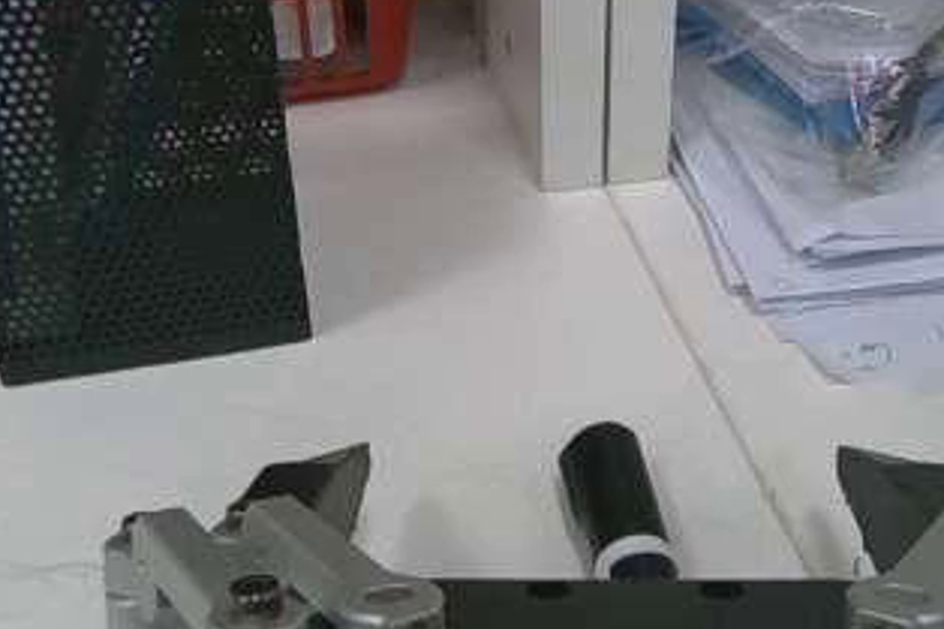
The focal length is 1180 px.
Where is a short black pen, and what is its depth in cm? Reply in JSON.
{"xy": [614, 516], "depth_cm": 21.3}
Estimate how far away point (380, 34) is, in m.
0.39
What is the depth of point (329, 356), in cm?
28.0
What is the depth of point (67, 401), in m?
0.27
